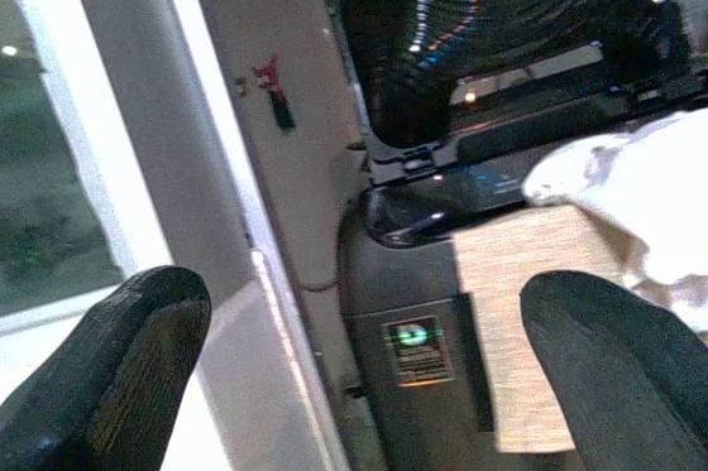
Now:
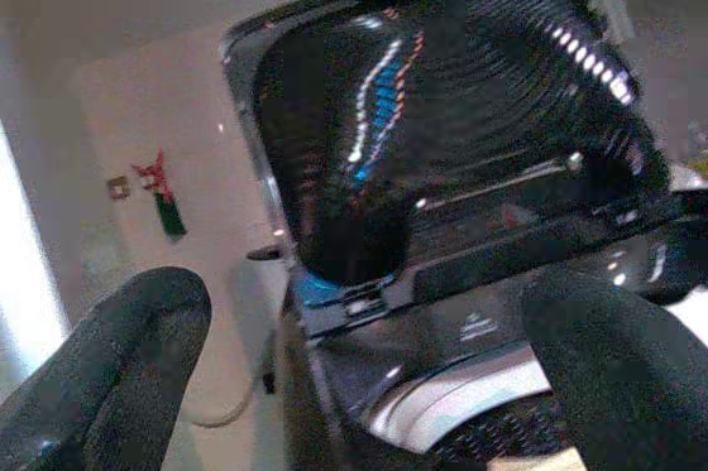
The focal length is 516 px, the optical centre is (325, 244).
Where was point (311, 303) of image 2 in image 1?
[378, 159]
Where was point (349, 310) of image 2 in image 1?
[407, 166]
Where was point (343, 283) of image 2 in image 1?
[403, 146]
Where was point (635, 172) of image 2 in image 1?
[663, 56]
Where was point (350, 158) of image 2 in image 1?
[411, 49]
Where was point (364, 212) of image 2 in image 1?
[420, 91]
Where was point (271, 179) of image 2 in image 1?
[352, 69]
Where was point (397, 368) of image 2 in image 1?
[442, 211]
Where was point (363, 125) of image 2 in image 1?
[423, 23]
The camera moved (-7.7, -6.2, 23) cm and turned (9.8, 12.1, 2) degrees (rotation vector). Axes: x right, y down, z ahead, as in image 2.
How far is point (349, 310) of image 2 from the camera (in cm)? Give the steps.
Match in image 1: (407, 166)
Lens distortion: small
Without the rotation = (407, 166) rotated by (-9.8, -12.1, -2) degrees = (296, 255)
Disparity in y = 255 − 310 = -55 px
Pixels from centre = 255 − 244 = 11 px
Depth = (focal length × move down − pixels from centre × move ahead) / disparity = (516 × (-6.2) − 11 × 23) / (-55) = (-3199.2 − 253) / (-55) = -3452.2 / (-55) = 62.8 cm
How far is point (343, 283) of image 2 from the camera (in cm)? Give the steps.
Match in image 1: (403, 146)
Lens distortion: small
Without the rotation = (403, 146) rotated by (-9.8, -12.1, -2) degrees = (291, 235)
Disparity in x = 291 − 343 = -52 px
Pixels from centre = 291 − 325 = -34 px
Depth = (focal length × move right − pixels from centre × move ahead) / disparity = (516 × (-7.7) − (-34) × 23) / (-52) = (-3973.2 − (-782)) / (-52) = -3191.2 / (-52) = 61.4 cm
